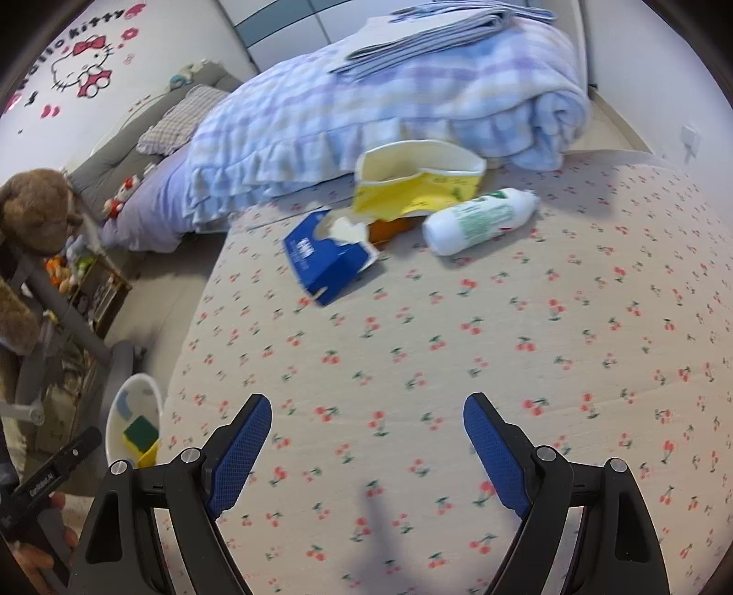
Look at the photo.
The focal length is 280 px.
- From the viewpoint of this shot, is the white bottle @ (479, 222) under 0.45 metres away? True or false?
- true
- What's the spatial distance between the yellow carton @ (417, 183) and the white bottle @ (479, 222)? Reply in plain English.
- roughly 0.075 metres
- What's the range from the camera to the blue tissue box @ (328, 261)? Reply in plain English.
- The camera is 0.243 metres from the blue tissue box @ (328, 261).
- what is distance of the yellow carton @ (417, 183) to the camera
Reply in plain English.
- Approximately 0.246 metres.
- Give me the direct distance from the blue tissue box @ (328, 261) to the point at (313, 251). Reply in plain English.
- ~0.028 metres
